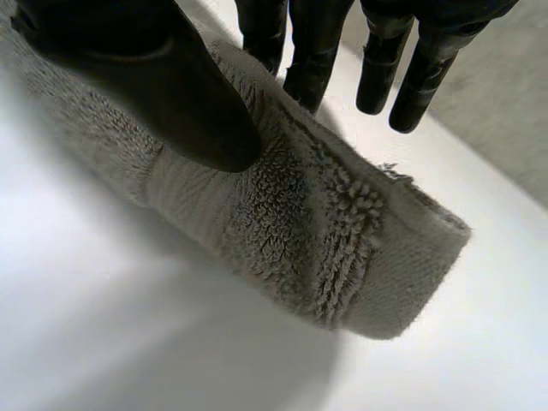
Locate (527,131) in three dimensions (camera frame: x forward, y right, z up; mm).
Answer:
(559, 429, 119)

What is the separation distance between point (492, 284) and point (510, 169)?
0.320 meters

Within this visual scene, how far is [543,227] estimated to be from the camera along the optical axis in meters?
0.513

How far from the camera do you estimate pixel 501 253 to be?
41.7cm

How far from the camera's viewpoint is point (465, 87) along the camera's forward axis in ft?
1.983

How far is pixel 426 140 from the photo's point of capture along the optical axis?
55.7 cm

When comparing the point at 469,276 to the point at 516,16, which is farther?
the point at 516,16

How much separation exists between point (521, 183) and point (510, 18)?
27.2 cm

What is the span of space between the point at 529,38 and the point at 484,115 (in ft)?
0.418

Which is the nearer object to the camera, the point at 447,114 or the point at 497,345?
the point at 497,345

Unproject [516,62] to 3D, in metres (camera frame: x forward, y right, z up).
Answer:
(0.548, 0.403, 0.231)

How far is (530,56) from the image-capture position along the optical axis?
1.756 feet

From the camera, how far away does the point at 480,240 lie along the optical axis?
420mm

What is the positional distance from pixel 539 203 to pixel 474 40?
30.1cm

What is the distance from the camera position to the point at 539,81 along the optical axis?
0.535m

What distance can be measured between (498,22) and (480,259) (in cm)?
41.9

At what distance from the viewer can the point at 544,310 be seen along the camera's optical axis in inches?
14.47

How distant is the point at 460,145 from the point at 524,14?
218 mm

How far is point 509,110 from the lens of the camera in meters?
0.569

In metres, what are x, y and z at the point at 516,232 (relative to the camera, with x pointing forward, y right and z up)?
(0.467, 0.343, -0.042)
